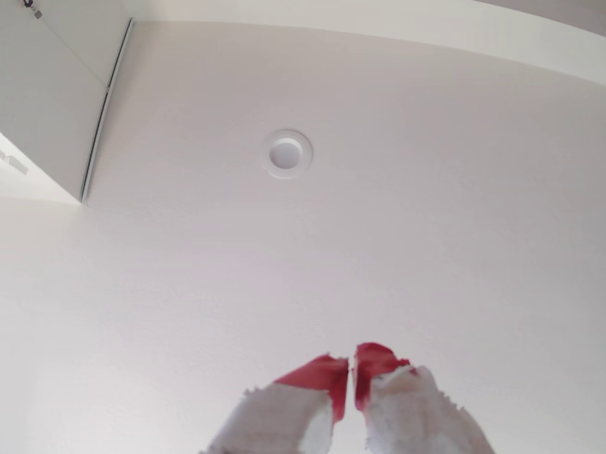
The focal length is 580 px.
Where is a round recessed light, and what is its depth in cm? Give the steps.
Pixel: (286, 153)
Edges: (260, 154), (312, 154)
Size in the image = 312 - 260 = 52 px
True size ≈ 12.2 cm
Depth = focal length · true size / size in the image = 580 · 12.2 / 52 = 136.1 cm
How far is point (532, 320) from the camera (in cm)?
123.7
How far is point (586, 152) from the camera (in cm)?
130.8
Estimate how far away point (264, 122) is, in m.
1.353
